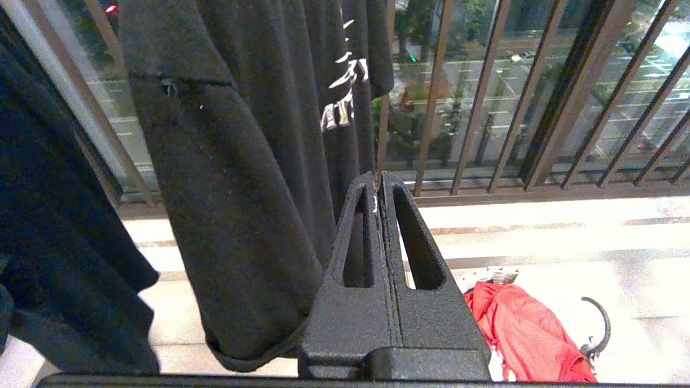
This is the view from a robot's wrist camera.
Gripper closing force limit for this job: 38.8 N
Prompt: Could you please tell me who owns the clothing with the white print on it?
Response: The photo can't show who owns it.

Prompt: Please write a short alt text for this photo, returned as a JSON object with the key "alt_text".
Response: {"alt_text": "Dark clothes hanging beside a barred window, with a black gripper in front and red fabric lying below"}

Prompt: Can you tell how far the red garment located at (518, 329) is from the camera?
Response: 83.7 centimeters.

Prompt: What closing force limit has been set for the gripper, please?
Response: 38.8 N

Prompt: Camera-to-spot at pixel (450, 252) range?
Response: 137.5 centimeters.

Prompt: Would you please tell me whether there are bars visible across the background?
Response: Yes, there are bars across the background.

Prompt: Estimate, in the real 3D scene, the distance from the red garment located at (518, 329) to the spot at pixel (565, 198).
Response: 58.0 centimeters.

